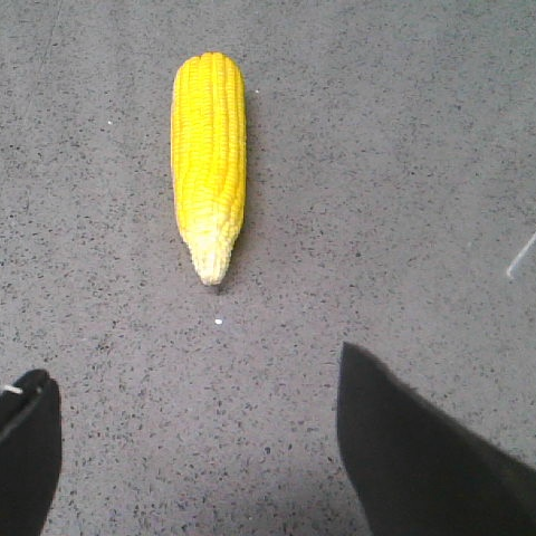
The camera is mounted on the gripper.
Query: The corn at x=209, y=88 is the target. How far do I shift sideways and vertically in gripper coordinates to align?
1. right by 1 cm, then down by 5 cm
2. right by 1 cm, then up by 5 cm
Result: 2
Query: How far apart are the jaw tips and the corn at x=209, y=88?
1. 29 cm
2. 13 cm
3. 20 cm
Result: 1
